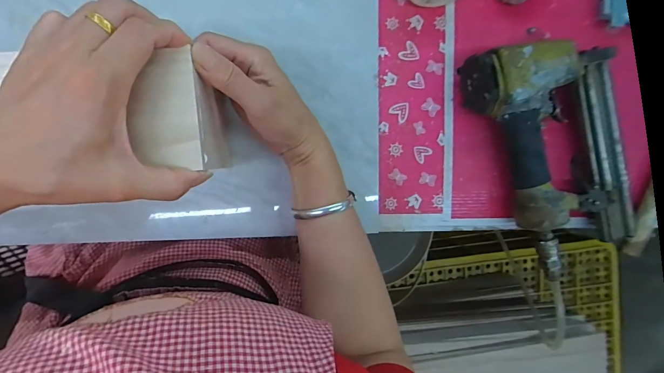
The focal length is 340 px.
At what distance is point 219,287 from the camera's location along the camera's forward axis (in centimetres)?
34.2

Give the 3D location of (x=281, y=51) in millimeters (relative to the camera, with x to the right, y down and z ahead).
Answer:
(-53, -141, 357)

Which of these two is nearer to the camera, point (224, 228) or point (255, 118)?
point (255, 118)

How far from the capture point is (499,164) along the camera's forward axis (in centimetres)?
38.0

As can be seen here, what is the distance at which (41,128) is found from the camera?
0.616 feet

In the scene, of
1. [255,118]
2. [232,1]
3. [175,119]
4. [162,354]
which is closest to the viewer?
[162,354]

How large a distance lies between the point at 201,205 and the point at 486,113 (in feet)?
1.027

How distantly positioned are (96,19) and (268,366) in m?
0.223

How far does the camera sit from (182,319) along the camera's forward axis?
0.209m

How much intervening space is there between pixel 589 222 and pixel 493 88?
222 mm

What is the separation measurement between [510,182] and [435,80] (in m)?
0.140

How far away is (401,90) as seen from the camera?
0.381 metres

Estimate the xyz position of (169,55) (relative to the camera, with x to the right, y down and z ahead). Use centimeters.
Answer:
(-11.2, -9.1, 23.7)

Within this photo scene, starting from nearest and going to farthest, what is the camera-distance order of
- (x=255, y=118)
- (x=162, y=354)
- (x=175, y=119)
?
1. (x=162, y=354)
2. (x=175, y=119)
3. (x=255, y=118)

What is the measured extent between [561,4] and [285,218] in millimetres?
398

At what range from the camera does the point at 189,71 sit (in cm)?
23.9

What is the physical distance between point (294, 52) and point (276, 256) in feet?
0.758

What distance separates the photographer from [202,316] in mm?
214

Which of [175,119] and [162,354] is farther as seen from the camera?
[175,119]

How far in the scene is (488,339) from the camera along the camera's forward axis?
1.984 ft

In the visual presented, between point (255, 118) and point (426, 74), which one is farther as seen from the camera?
point (426, 74)

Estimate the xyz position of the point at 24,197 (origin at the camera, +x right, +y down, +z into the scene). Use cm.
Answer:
(-17.2, 0.6, 19.2)

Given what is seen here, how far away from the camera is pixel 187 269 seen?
0.350 m
